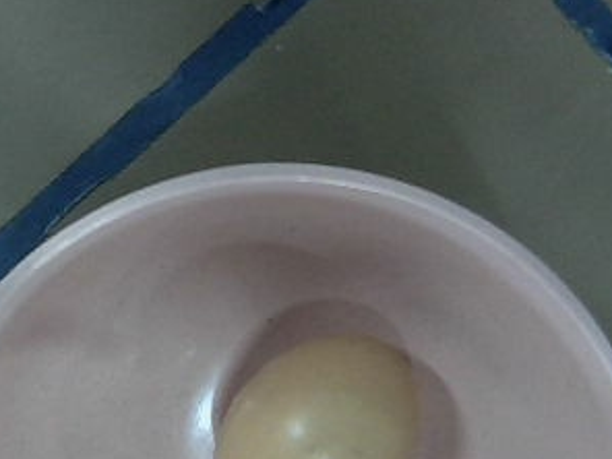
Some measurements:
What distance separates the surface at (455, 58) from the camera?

0.252 m.

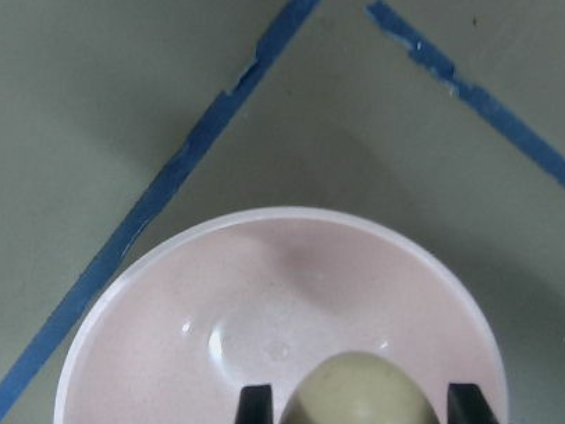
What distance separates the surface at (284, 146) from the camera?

0.271 m.

